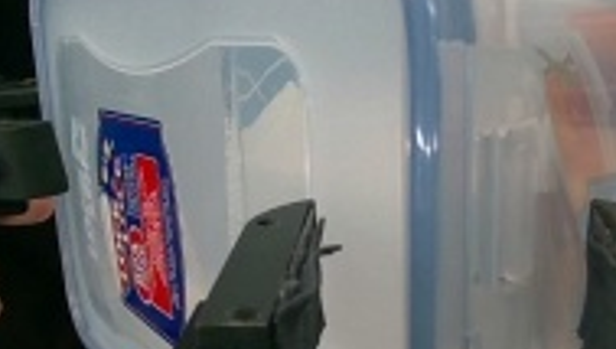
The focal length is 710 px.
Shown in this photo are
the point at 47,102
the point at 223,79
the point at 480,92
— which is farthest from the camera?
the point at 47,102

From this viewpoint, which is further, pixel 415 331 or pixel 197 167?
pixel 197 167

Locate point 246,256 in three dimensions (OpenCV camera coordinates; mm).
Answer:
(-7, 10, 88)

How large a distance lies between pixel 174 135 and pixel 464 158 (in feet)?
0.395

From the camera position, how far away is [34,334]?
1.299 metres

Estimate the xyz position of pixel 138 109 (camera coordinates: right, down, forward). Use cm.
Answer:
(-4.7, -1.8, 21.0)

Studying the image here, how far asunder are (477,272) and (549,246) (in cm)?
1.4

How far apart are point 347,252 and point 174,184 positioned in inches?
3.81

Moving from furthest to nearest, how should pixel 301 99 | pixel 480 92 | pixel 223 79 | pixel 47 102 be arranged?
pixel 47 102 → pixel 223 79 → pixel 301 99 → pixel 480 92

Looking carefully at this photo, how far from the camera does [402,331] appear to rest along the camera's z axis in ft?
0.310

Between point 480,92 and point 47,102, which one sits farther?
point 47,102

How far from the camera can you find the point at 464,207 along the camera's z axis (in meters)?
0.086

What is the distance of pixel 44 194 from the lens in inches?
9.44

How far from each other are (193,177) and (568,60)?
0.112 metres

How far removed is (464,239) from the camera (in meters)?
0.087

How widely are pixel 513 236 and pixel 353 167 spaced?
0.088 feet

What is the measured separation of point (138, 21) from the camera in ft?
0.664

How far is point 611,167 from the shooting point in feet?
0.356

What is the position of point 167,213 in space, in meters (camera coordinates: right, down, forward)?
(-0.039, 0.011, 0.206)

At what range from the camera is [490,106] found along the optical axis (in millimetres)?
86

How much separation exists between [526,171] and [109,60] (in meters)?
0.163

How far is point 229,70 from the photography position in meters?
0.161
